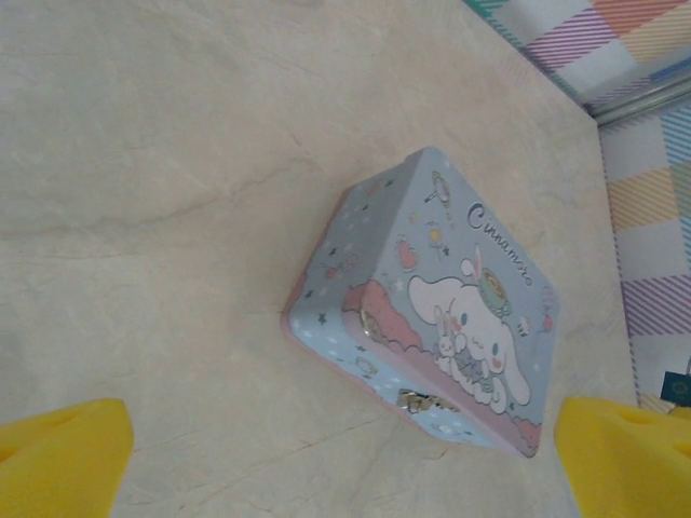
What's the distance from my viewpoint to the Cinnamoroll tin near column 432, row 302? No need to be exact.
23 centimetres.
distance from camera to the surface at column 431, row 394? No need to be exact.
23 centimetres.
So how far away from us is the surface at column 218, row 218 in this picture? No need to be exact.
24 centimetres.
please estimate depth for the surface at column 284, row 449
No need to be exact.
24 centimetres.
Out of the surface at column 141, row 49 and the surface at column 326, row 37, which is closer in?
The surface at column 141, row 49.
